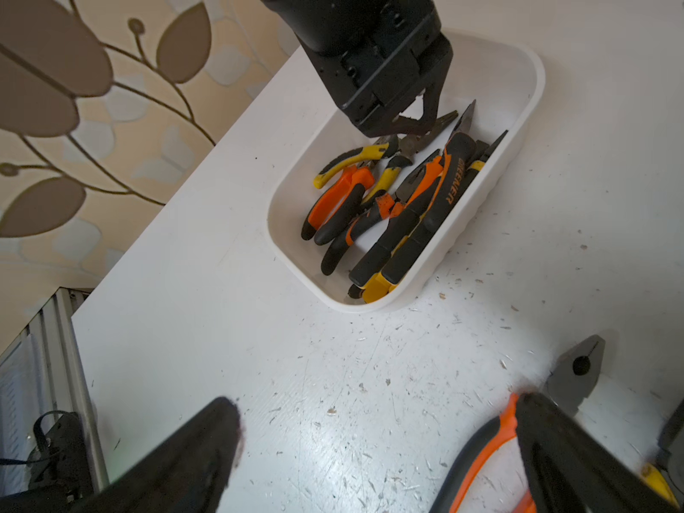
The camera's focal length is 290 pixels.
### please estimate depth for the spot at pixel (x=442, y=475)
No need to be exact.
20 cm

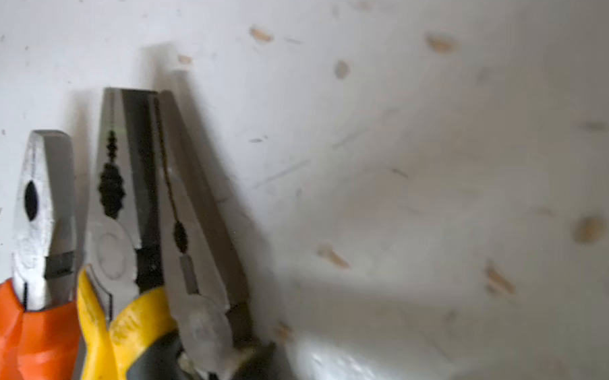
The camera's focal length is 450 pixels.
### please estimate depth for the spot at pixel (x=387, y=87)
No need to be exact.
10 cm

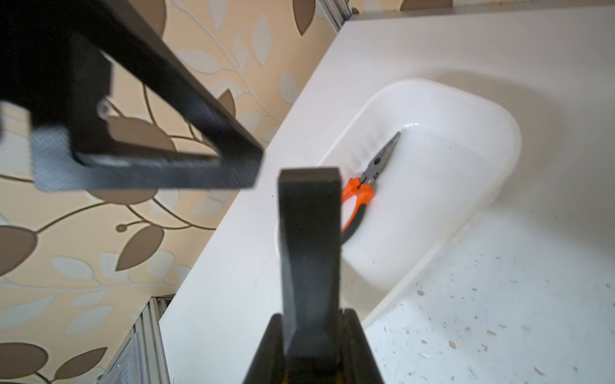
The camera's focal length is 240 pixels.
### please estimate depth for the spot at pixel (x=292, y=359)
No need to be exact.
7 cm

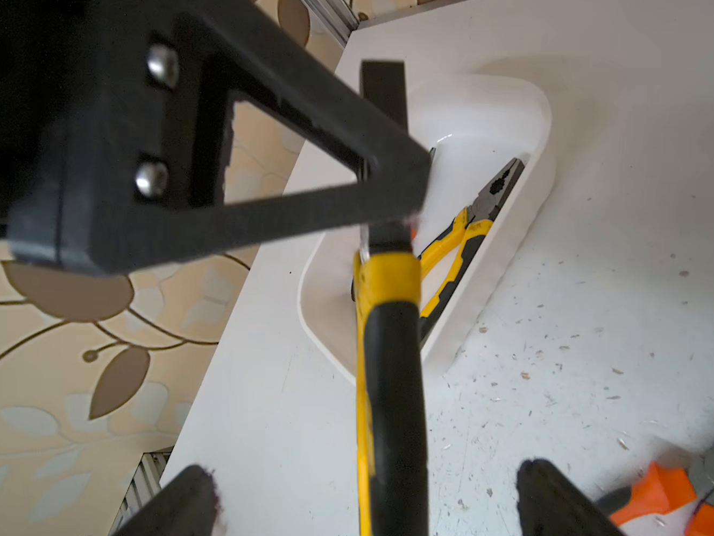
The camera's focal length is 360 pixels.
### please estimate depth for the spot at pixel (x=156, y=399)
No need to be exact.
58 cm

